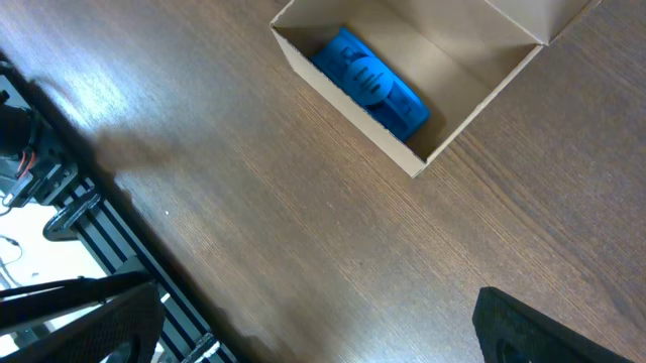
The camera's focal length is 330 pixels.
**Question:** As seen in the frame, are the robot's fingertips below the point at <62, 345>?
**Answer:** No

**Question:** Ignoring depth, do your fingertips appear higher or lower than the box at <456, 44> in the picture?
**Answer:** Lower

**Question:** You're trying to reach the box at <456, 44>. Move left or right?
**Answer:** Right

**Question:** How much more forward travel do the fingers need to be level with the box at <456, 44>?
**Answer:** 30.5 centimetres

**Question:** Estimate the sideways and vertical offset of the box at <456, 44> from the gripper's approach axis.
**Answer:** Right: 14.4 centimetres and up: 5.9 centimetres

